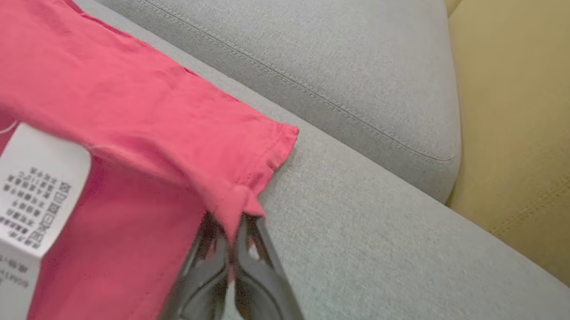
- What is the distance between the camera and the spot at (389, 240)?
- 25.2 centimeters
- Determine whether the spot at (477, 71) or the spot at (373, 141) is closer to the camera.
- the spot at (373, 141)
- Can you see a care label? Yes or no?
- yes
